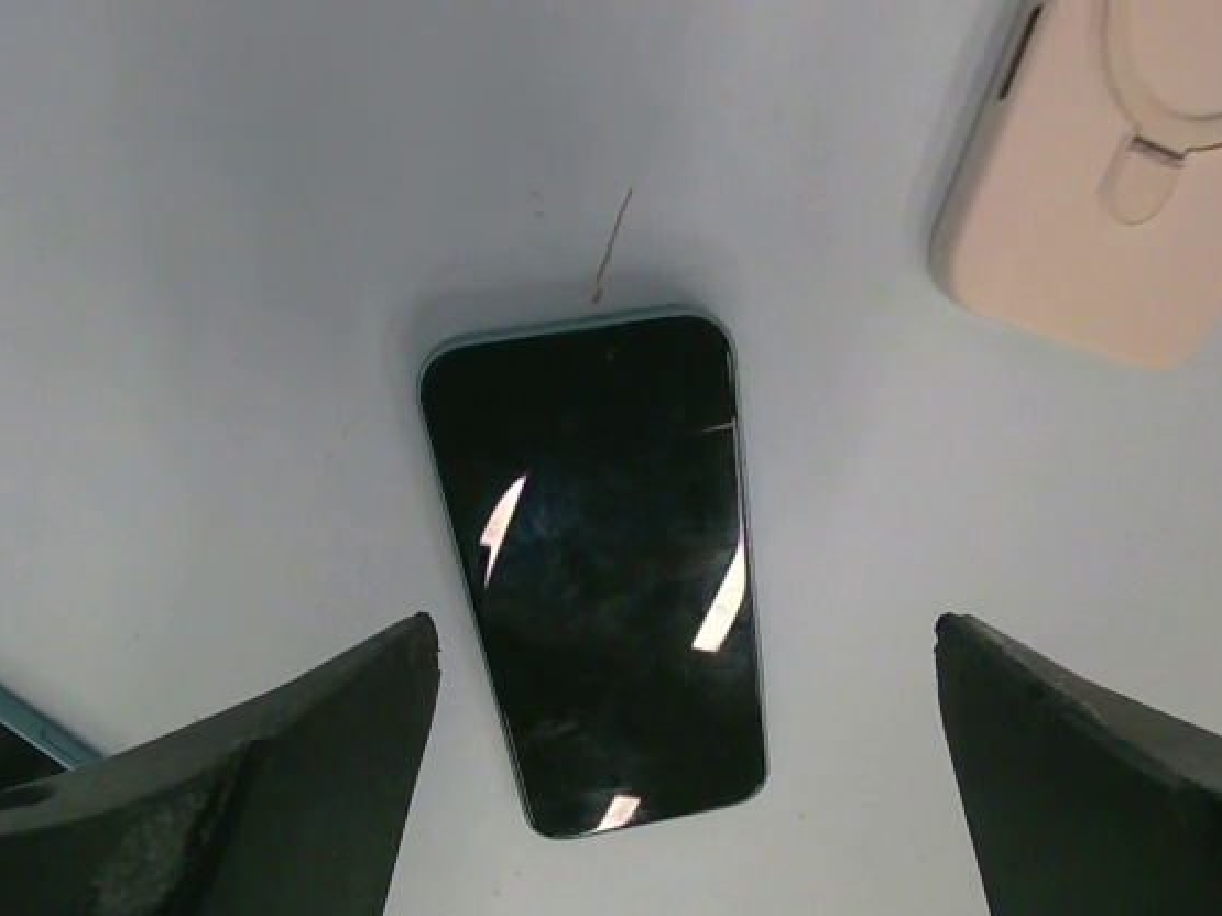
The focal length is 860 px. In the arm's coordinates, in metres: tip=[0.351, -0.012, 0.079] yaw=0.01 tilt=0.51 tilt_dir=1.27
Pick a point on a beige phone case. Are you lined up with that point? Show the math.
Beige phone case: at (1141, 131)
Going straight down, the gripper lands at: (639, 508)
Error right in the image ≈ 0.114 m
Error up in the image ≈ 0.084 m
Image right, in the arm's axes = (cos(yaw), sin(yaw)) = (cos(0.01), sin(0.01)) = (1.000, 0.010)
Image up, in the arm's axes = (-sin(yaw), cos(yaw)) = (-0.010, 1.000)
Move = error right × image right + error up × image up = 0.114 × (1.000, 0.010) + 0.084 × (-0.010, 1.000) = (0.113, 0.085) m
Goal = tip + move = (0.351, -0.012) + (0.113, 0.085) = (0.464, 0.073) m
Distance to move = √(0.113² + 0.085²) = 0.141 m
Lined up (within 0.02 m)? 0.141 ≥ 0.02, so no
